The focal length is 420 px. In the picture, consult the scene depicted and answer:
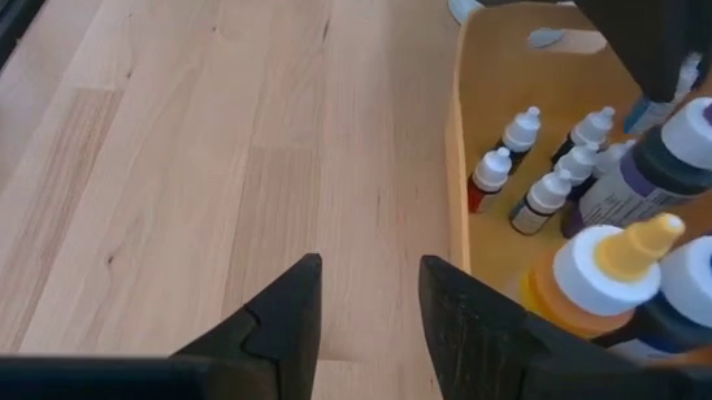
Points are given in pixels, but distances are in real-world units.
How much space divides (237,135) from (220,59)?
0.078 m

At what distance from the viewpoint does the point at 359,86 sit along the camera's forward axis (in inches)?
12.09

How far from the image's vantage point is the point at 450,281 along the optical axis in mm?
91

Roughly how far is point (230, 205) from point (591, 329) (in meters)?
0.186

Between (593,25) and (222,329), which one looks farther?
(593,25)

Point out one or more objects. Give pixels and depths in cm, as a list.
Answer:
- tray (456, 173): 21.1 cm

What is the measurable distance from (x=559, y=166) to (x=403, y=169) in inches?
3.47

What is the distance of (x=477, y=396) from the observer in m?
0.077

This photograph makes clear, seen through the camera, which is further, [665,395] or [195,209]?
[195,209]

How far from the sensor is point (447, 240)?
0.799 feet

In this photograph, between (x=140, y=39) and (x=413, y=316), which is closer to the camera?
(x=413, y=316)

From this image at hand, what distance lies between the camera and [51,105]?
0.891 feet

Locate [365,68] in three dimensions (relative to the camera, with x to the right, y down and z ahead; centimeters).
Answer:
(0.7, -9.8, 31.8)

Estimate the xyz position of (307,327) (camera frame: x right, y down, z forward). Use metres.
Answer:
(-0.009, 0.023, 0.073)

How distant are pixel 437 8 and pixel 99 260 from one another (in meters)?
0.323

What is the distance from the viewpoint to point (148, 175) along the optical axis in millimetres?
248

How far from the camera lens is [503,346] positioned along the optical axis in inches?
2.68

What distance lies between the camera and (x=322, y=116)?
288mm
